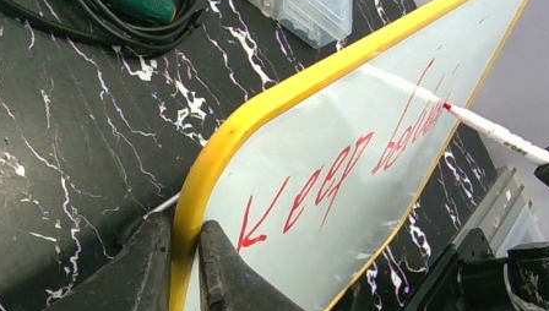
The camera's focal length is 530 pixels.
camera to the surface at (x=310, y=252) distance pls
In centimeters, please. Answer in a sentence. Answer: The distance from the camera to the surface at (x=310, y=252) is 26.5 cm.
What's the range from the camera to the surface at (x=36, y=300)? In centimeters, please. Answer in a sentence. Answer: From the lens, the surface at (x=36, y=300) is about 29.8 cm away.
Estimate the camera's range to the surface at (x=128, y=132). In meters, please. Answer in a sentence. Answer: Along the camera's viewing axis, the surface at (x=128, y=132) is 0.380 m out.
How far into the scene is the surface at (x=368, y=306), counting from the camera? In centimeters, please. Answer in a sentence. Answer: The z-distance from the camera to the surface at (x=368, y=306) is 52.7 cm.
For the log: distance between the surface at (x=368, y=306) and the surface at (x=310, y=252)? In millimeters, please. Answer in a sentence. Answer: The vector from the surface at (x=368, y=306) to the surface at (x=310, y=252) has a length of 289 mm.
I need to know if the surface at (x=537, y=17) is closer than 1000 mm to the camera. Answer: Yes
